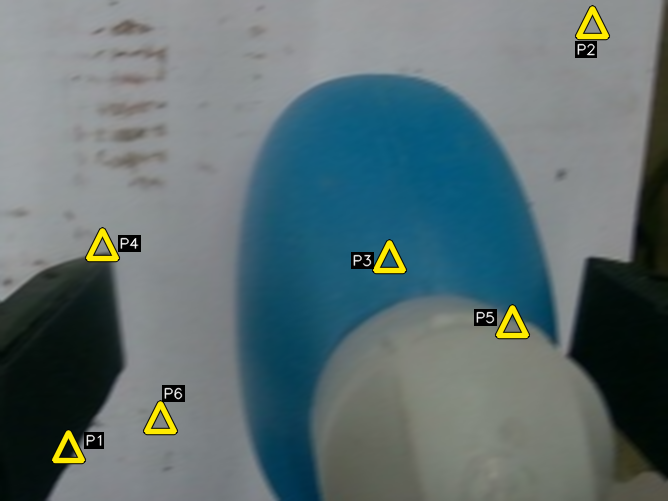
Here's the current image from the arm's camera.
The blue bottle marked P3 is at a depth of 7 centimeters.
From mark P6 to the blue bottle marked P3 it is 21 centimeters.
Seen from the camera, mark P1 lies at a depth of 7 centimeters.
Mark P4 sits 23 centimeters from the camera.
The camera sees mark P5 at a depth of 6 centimeters.
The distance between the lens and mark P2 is 24 centimeters.
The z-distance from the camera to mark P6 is 24 centimeters.
